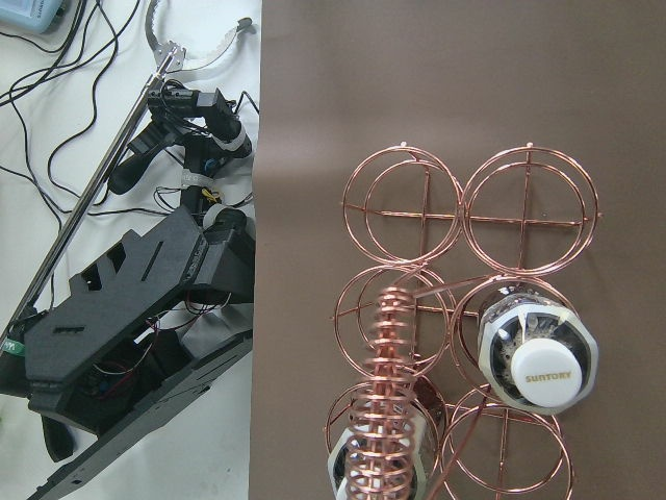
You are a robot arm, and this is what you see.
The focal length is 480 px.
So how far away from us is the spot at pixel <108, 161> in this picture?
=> Around 67.7 centimeters
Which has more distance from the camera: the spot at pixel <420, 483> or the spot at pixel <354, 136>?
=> The spot at pixel <354, 136>
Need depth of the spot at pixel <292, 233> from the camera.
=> Around 50.5 centimeters
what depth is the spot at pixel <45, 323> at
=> Around 56.5 centimeters
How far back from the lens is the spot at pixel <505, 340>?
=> Around 25.6 centimeters
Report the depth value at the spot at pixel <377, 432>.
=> Around 25.7 centimeters
